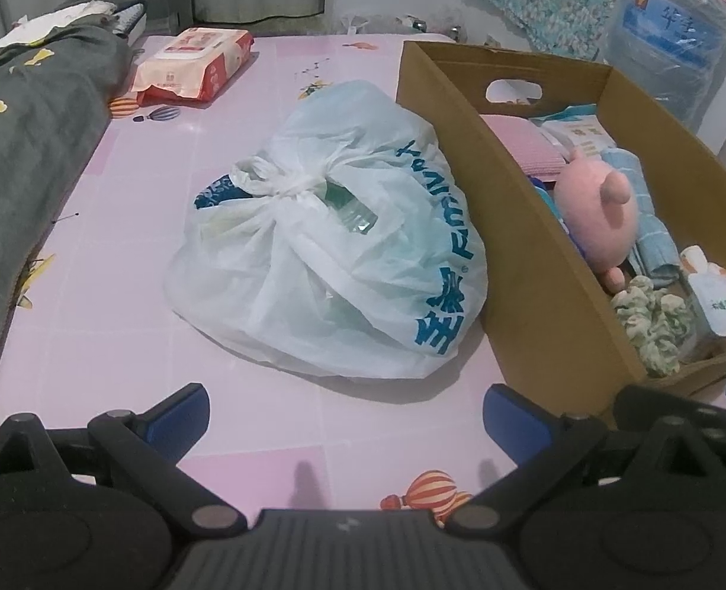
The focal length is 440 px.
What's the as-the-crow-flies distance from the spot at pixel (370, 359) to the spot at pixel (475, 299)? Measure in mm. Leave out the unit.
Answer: 78
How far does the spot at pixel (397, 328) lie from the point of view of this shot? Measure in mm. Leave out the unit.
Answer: 239
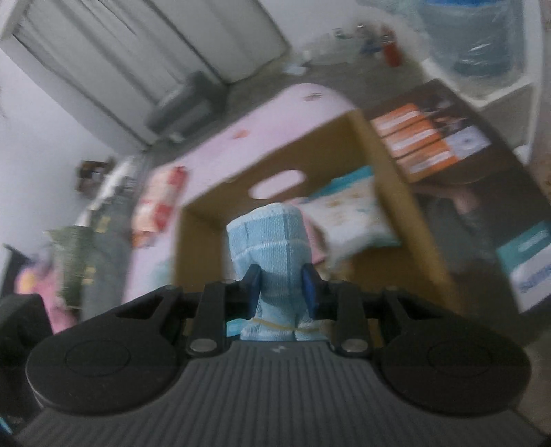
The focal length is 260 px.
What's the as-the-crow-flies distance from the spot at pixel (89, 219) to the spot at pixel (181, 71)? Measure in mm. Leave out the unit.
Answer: 1732
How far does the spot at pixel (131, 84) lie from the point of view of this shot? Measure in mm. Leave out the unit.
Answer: 2030
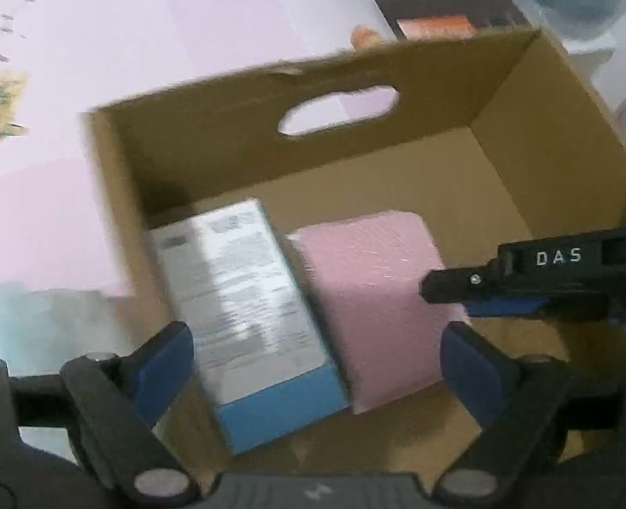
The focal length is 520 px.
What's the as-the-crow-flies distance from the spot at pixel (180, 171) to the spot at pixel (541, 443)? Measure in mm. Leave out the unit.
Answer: 249
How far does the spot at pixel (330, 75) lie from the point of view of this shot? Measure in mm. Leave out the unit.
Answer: 263
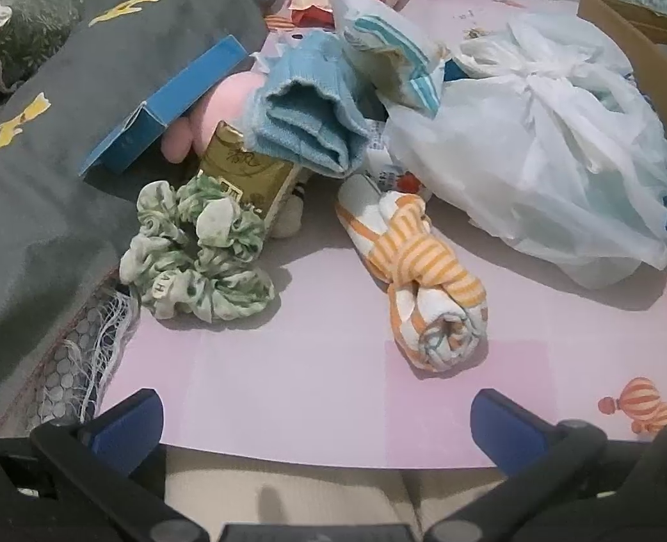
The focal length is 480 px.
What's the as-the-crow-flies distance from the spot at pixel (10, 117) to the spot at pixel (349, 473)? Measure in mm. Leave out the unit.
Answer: 377
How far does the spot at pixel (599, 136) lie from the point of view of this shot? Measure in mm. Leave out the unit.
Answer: 238
